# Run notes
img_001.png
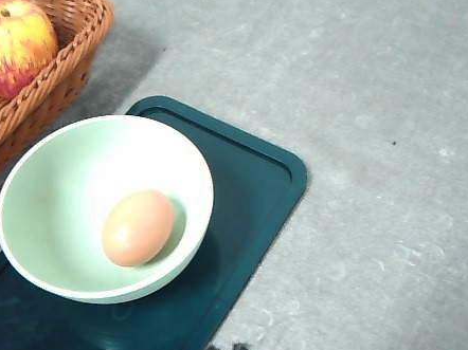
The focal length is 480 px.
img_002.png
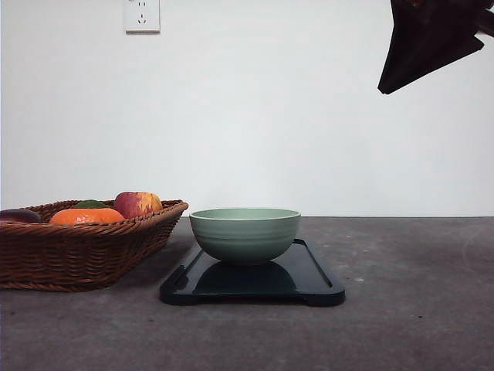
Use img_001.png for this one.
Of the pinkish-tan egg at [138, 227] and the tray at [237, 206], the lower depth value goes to the pinkish-tan egg.
